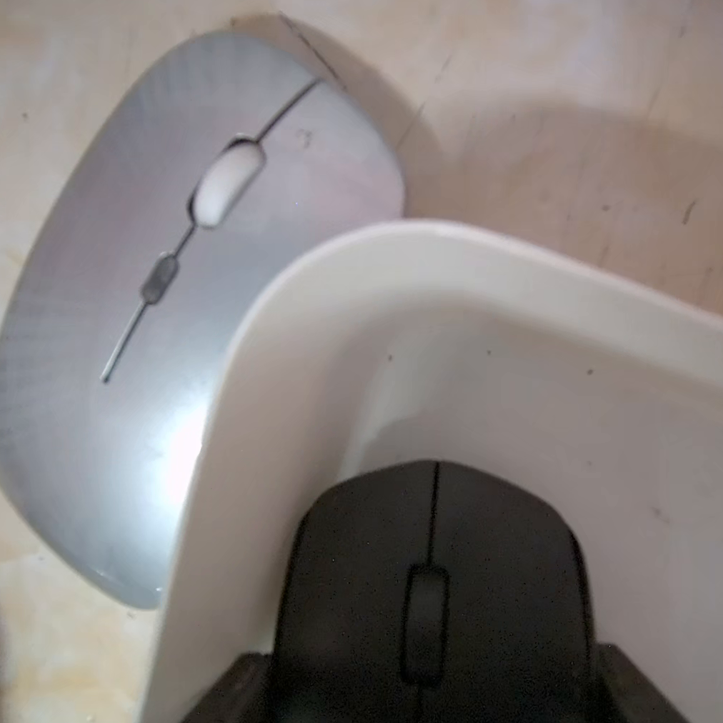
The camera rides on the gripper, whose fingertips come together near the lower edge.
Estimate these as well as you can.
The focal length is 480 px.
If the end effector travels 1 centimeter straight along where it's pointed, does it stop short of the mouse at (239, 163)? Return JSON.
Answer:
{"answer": true}
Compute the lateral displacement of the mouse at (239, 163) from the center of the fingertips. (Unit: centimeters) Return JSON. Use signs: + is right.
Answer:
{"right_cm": -3.2}
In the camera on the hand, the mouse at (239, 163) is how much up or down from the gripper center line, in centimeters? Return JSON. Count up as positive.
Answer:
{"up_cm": 8.7}
